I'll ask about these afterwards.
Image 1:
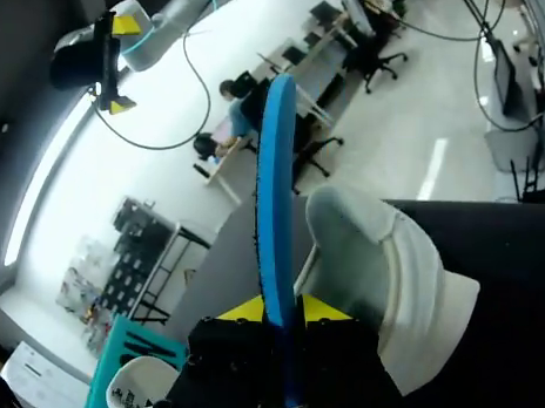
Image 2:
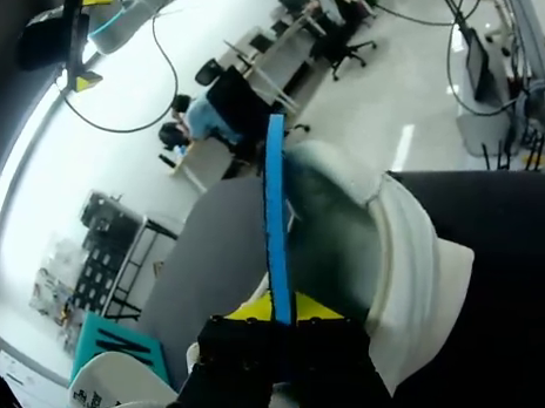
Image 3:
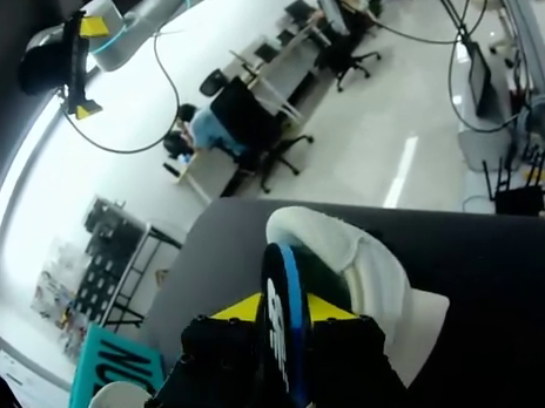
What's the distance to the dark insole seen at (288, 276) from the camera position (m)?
Looks like 0.11 m.
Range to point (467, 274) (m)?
I'd estimate 0.12 m.
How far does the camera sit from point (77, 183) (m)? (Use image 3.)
Close to 2.18 m.
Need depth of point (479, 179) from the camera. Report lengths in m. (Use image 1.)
Maybe 0.85 m.
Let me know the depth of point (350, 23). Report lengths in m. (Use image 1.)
Estimated at 2.79 m.
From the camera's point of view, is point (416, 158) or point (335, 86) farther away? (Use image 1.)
My answer is point (335, 86).
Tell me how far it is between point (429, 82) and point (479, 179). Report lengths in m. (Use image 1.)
Around 1.21 m.
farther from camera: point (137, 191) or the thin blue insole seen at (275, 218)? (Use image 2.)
Farther: point (137, 191)
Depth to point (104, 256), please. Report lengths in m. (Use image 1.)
The camera is 2.24 m from point (104, 256).
